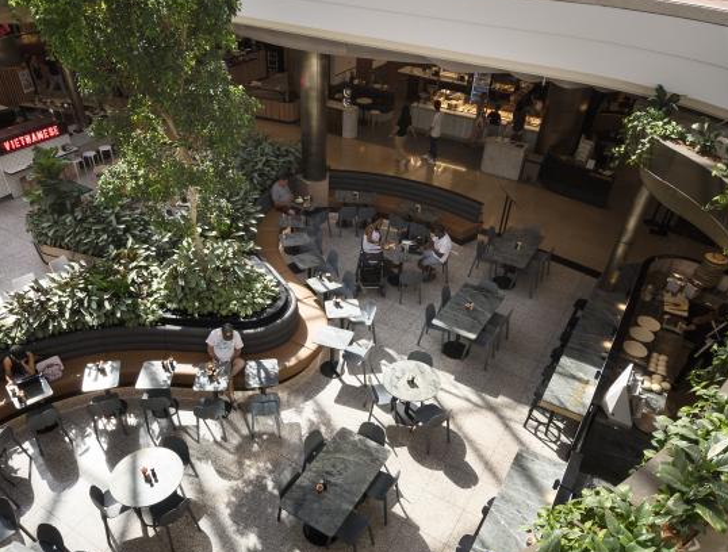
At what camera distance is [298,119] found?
60.9ft

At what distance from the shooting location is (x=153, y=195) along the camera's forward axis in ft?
25.8

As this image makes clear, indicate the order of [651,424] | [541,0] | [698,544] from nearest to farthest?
[698,544], [651,424], [541,0]

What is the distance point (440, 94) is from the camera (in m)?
18.0

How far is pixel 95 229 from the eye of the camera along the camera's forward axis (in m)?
11.2

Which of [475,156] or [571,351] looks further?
[475,156]

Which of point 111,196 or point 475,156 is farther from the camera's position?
point 475,156

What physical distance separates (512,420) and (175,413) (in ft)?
16.6

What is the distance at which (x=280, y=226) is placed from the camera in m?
13.4

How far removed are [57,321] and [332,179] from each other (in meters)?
8.29

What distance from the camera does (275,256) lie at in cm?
1253

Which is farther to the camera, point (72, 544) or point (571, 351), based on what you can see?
point (571, 351)

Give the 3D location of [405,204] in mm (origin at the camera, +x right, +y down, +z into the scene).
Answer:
(981, -1621, 14995)

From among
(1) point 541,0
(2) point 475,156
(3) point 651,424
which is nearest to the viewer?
(3) point 651,424

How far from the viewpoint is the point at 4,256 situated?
12.4 metres

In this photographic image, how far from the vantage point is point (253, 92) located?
61.4 ft

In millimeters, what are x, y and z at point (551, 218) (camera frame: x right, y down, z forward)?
(4533, -1262, 14831)

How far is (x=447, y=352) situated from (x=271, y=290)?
3208 mm

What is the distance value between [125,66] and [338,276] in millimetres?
5317

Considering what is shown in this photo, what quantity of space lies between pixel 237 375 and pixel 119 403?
178 cm

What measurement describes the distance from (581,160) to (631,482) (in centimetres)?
1298

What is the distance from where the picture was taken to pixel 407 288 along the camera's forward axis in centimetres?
1199

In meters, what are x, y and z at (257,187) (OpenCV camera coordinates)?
(-2.48, -1.91, 13.83)
